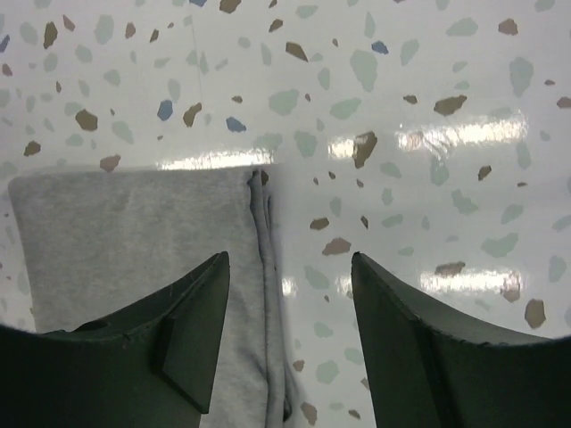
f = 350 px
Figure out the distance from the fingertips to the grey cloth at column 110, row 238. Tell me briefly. 202 millimetres.
